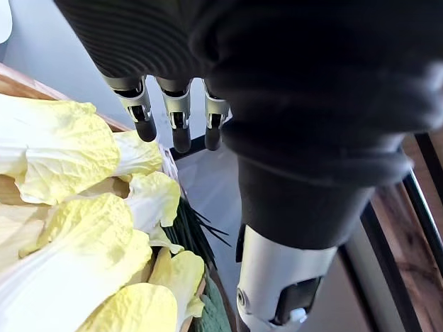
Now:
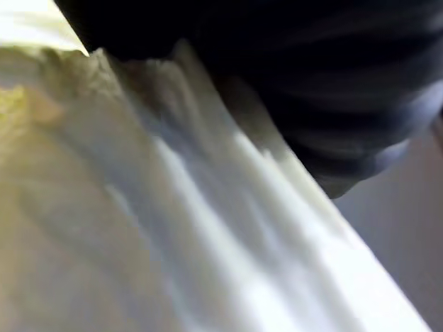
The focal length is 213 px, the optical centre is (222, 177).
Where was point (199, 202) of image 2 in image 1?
[126, 212]
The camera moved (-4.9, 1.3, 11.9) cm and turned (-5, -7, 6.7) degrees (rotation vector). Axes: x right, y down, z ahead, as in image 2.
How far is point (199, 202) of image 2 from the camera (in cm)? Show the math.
In image 1: (126, 212)
Lens distortion: small
Corrected for the turn = (126, 212) rotated by (5, 7, -6.7) degrees = (160, 201)
Disparity in x = 160 - 199 = -39 px
Pixels from centre = 160 - 222 = -62 px
Depth = (focal length * move right - pixels from centre * move ahead) / disparity = (213 * (-4.9) - (-62) * 11.9) / (-39) = (-1043.7 - (-737.8)) / (-39) = -305.9 / (-39) = 7.8 cm
